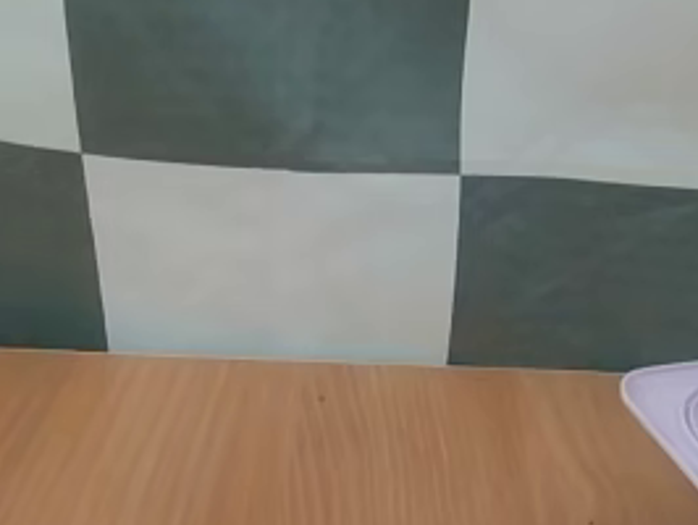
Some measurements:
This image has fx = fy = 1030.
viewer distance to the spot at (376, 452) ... 15.6 inches
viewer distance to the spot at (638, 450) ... 15.6 inches
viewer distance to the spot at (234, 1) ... 15.9 inches
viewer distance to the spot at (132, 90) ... 16.4 inches
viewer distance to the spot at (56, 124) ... 16.7 inches
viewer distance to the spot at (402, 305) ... 17.7 inches
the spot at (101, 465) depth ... 15.2 inches
